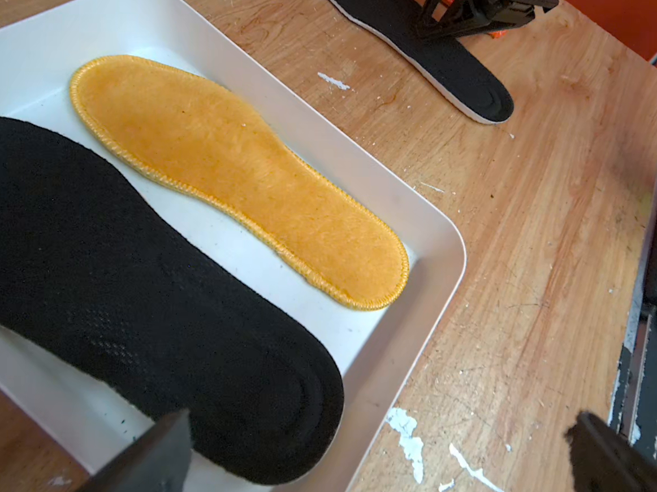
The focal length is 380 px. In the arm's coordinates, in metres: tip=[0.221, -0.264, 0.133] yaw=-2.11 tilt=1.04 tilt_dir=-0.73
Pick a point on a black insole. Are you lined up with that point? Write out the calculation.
Black insole: at (46, 239)
Spot straight below the gripper: (311, 444)
Offset right in the picture ≈ -0.131 m
Offset up in the picture ≈ 0.078 m
Picture right, in the arm's axes = (cos(yaw), sin(yaw)) = (cos(-2.11), sin(-2.11)) = (-0.513, -0.858)
Picture up, in the arm's axes = (-sin(yaw), cos(yaw)) = (0.858, -0.513)
Move = offset right × picture right + offset up × picture up = -0.131 × (-0.513, -0.858) + 0.078 × (0.858, -0.513) = (0.134, 0.072) m
New position = tip + move = (0.221, -0.264) + (0.134, 0.072) = (0.355, -0.192) m
Distance to move = √(0.134² + 0.072²) = 0.152 m
Lined up (within 0.02 m)? 0.152 ≥ 0.02, so no
